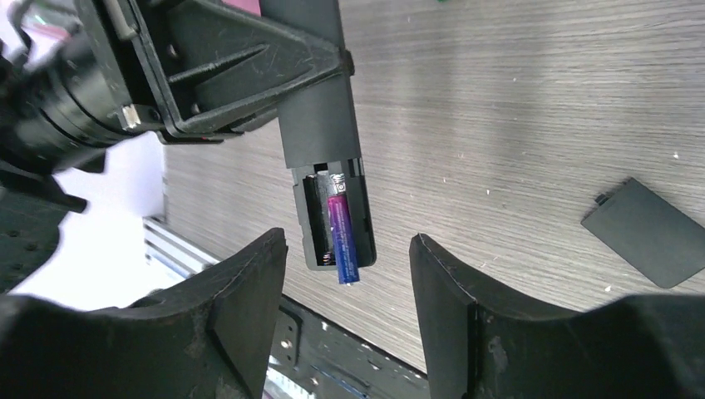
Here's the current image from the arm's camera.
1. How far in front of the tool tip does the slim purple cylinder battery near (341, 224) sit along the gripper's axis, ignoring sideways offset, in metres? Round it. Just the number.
0.02
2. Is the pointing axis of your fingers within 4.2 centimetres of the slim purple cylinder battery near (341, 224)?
Yes
